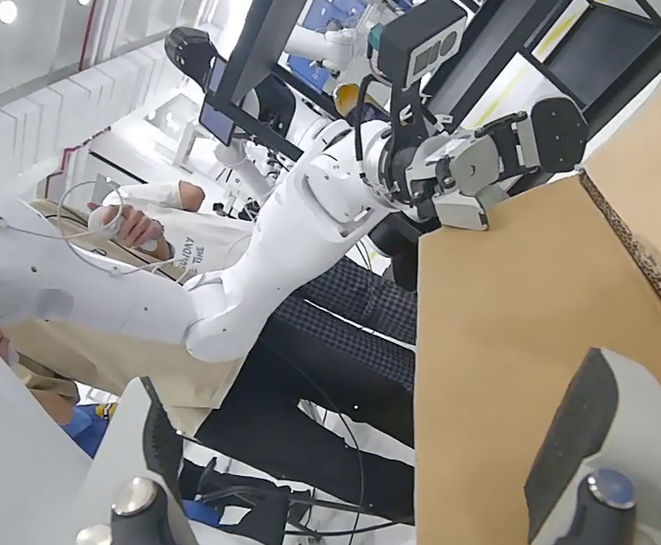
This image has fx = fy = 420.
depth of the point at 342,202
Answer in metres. Its depth is about 0.471 metres.
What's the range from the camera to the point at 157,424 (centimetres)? 9.8 centimetres from the camera.
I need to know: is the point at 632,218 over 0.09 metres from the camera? yep
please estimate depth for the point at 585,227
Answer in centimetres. I'd estimate 24.0 centimetres.
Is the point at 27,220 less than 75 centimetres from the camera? yep
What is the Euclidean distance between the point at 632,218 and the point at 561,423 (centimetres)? roughly 18.2 centimetres
